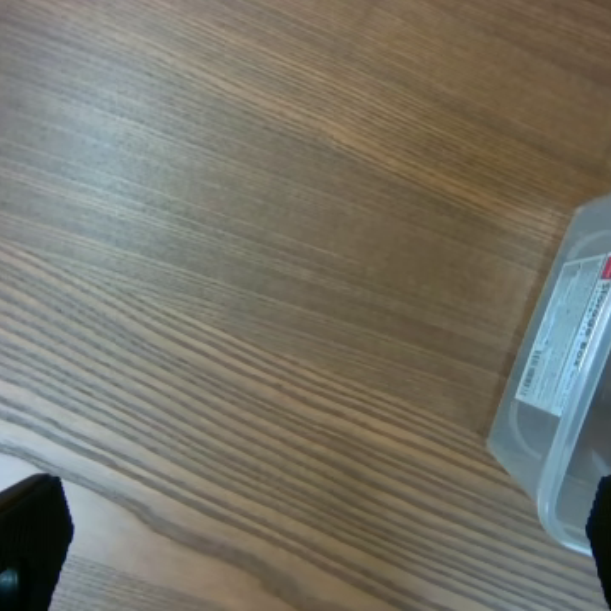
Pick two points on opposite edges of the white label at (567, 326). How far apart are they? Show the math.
Real size ≈ 7.8 cm
Endpoints: (537, 408), (593, 258)
Apparent size = sqrt((593 - 537)^2 + (408 - 258)^2) = 160 px
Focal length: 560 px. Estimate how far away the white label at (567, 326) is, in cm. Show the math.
Distance = focal length * real size / apparent size = 560 * 7.8 / 160 = 27.3 cm
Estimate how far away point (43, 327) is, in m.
0.31
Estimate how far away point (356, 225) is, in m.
0.32
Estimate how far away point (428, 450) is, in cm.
32.7
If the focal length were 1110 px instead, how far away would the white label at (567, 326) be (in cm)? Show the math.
Distance = focal length * real size / apparent size = 1110 * 7.8 / 160 = 54.1 cm
